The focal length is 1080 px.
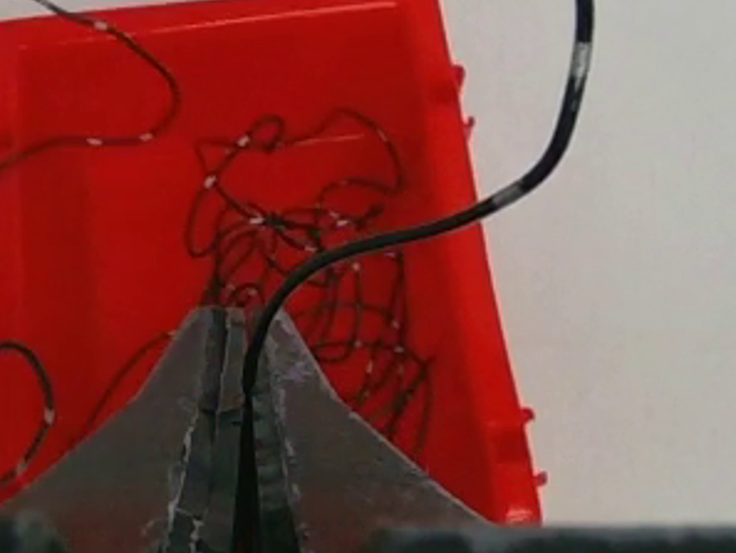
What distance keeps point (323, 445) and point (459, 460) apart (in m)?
0.177

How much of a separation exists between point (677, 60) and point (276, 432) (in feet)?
0.991

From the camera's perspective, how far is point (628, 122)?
1.170ft

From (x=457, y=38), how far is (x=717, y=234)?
104mm

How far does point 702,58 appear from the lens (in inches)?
14.36

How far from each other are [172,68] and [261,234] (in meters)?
0.064

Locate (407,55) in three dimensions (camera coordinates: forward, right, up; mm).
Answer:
(278, 10, 57)

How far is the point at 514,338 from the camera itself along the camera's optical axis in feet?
1.094

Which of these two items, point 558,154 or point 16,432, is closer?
point 16,432

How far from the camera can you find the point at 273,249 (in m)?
0.330

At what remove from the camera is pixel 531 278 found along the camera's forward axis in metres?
0.339

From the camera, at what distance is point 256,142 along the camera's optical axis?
0.326 metres

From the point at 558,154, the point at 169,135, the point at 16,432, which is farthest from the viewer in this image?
the point at 558,154

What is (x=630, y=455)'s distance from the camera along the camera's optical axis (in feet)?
1.064

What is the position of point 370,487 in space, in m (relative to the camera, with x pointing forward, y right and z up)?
(0.085, 0.000, -0.016)

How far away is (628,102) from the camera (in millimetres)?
359

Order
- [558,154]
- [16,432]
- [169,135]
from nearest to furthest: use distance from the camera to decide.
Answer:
1. [16,432]
2. [169,135]
3. [558,154]

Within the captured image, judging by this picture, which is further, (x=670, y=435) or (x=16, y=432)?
(x=670, y=435)

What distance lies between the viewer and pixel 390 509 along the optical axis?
0.080 meters

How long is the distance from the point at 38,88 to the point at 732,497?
0.225 metres

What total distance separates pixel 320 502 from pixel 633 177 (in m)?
0.288

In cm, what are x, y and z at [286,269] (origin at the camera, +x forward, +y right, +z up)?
(32.8, -2.6, 0.3)
